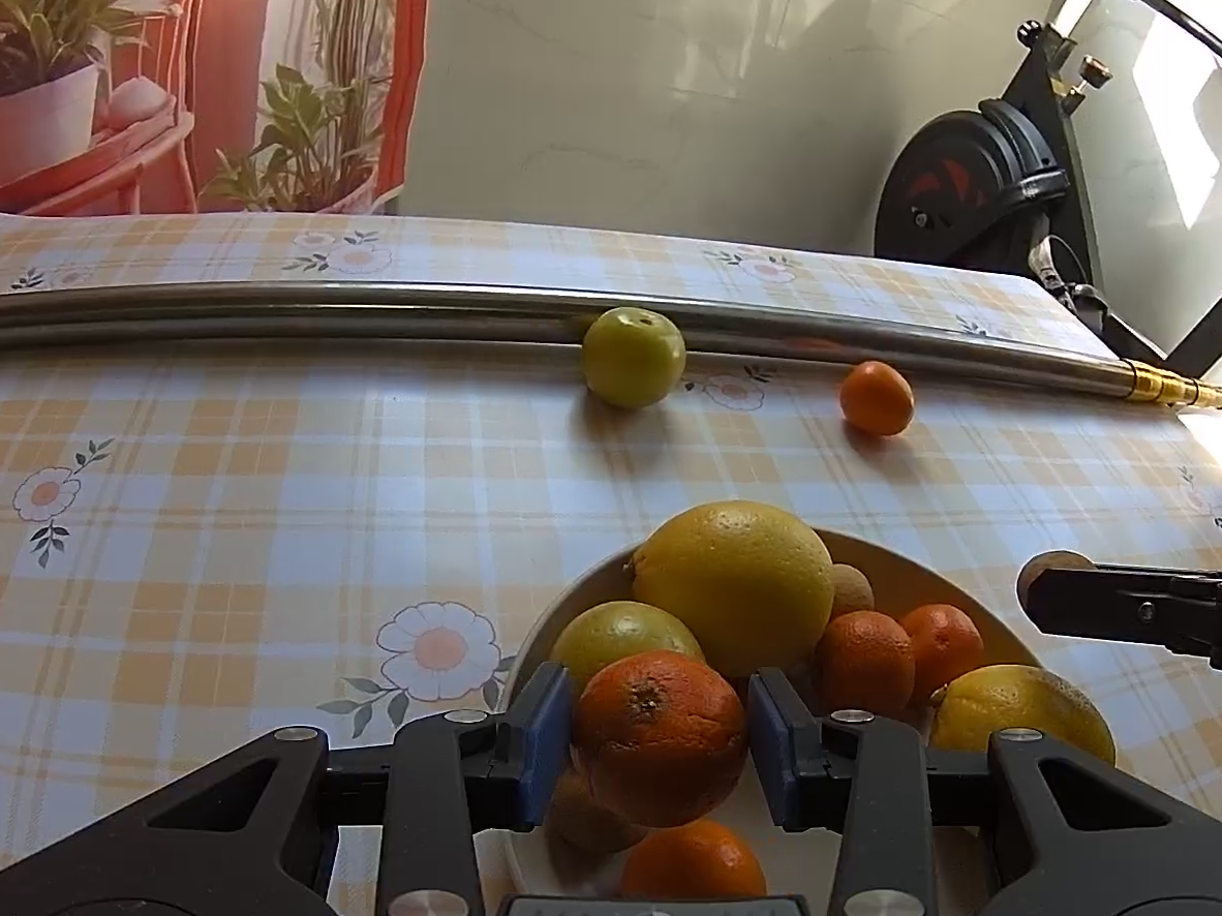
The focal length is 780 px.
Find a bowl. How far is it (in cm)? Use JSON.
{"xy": [909, 572], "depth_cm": 27.6}
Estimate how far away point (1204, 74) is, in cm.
94.4
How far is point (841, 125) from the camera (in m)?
1.453
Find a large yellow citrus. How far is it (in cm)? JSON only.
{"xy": [735, 587], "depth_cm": 22.1}
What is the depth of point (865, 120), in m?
1.452
